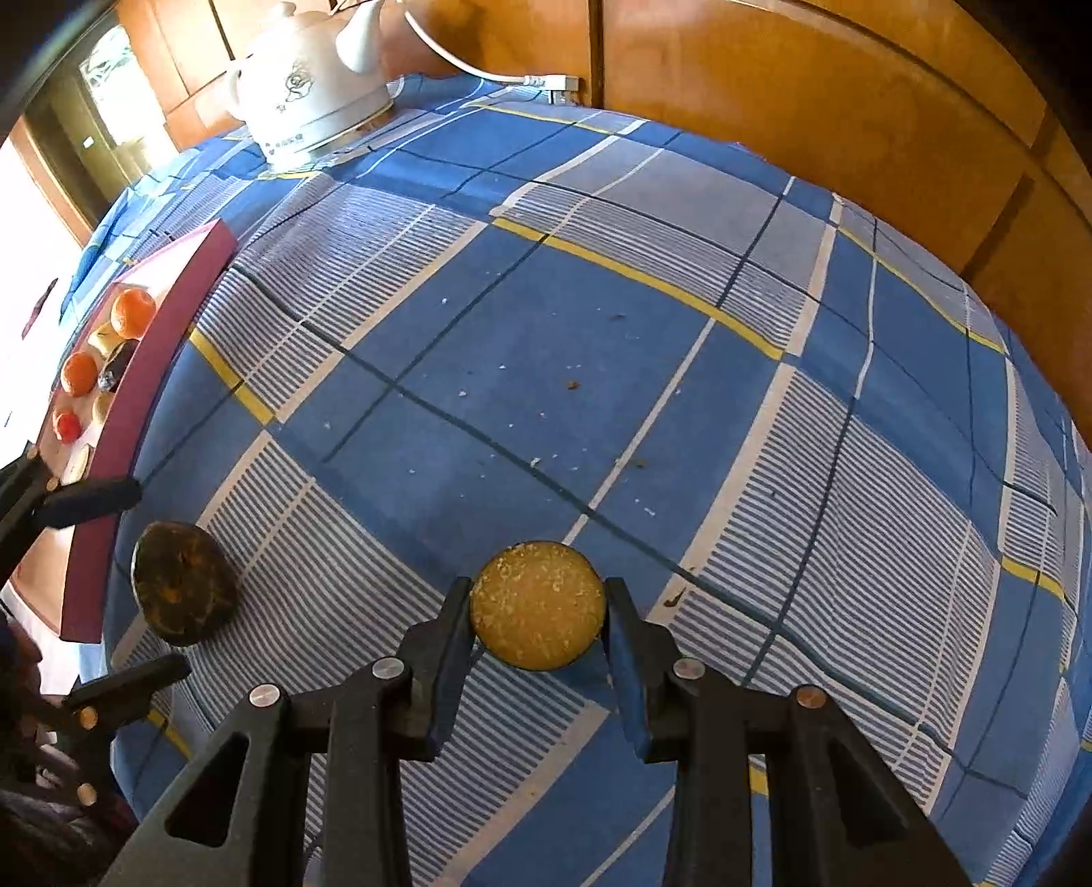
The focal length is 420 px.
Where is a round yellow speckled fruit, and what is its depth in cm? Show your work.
Position in the image: (536, 598)
Opposite edges: (489, 648), (588, 562)
Size in the image = sqrt((588 - 489)**2 + (648 - 562)**2) = 131 px
Real size ~ 3.4 cm
Depth = focal length * real size / size in the image = 420 * 3.4 / 131 = 10.9 cm
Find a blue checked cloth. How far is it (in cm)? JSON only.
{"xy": [824, 469], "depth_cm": 14.0}
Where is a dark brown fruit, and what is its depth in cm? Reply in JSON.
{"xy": [183, 580], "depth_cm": 11.0}
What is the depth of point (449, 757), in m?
0.112
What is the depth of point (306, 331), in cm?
18.0
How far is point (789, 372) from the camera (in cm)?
15.6
